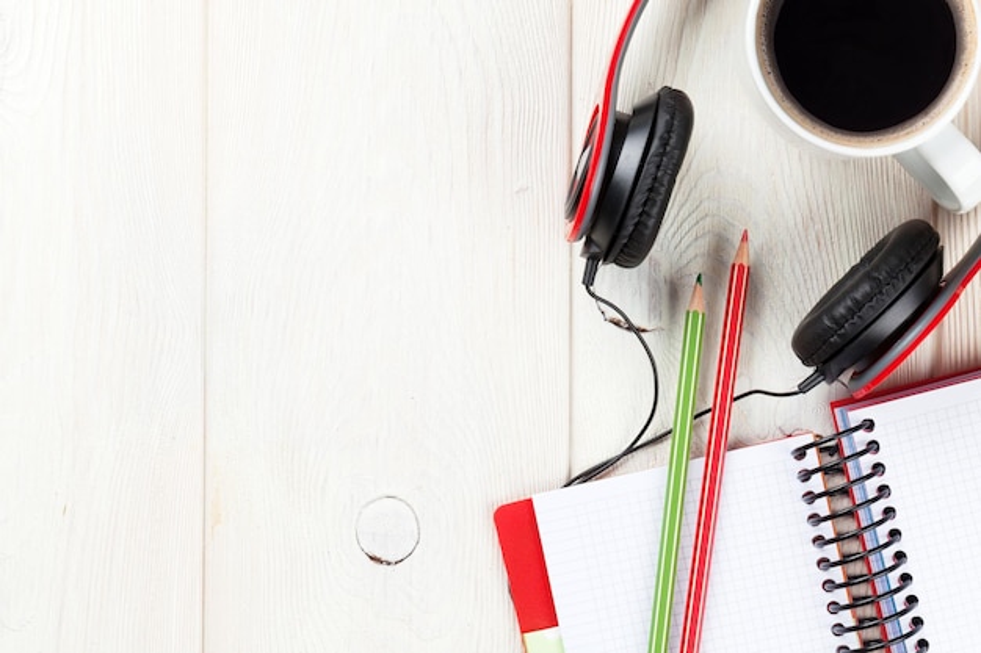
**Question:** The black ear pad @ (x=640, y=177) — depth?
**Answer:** The black ear pad @ (x=640, y=177) sits about 69.6 cm away.

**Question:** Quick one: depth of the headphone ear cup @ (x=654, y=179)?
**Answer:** Roughly 69.5 cm.

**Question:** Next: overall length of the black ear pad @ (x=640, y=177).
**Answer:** Roughly 7.0 cm at its longest.

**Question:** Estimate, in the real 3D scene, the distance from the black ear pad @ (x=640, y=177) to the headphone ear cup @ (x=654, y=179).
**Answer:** Estimated: 0.5 cm.

